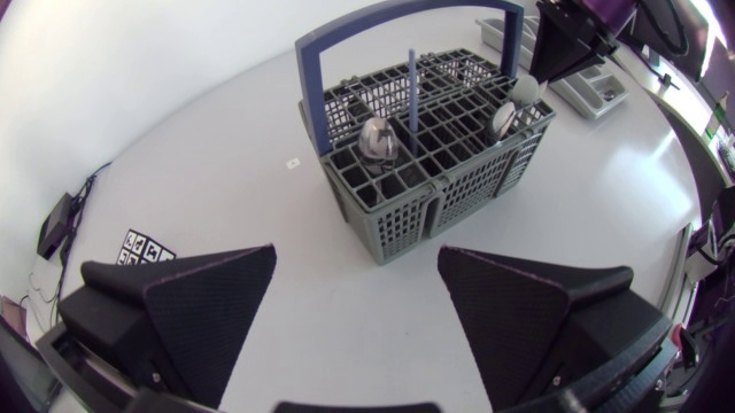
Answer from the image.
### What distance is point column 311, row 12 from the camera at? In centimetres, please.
53.9

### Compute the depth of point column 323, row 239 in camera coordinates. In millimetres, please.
286

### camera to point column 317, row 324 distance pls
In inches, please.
9.2

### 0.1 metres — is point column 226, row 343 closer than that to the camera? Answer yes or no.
yes

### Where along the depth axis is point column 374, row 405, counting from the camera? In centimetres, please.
17.9

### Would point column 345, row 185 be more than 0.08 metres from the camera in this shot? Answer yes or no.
yes

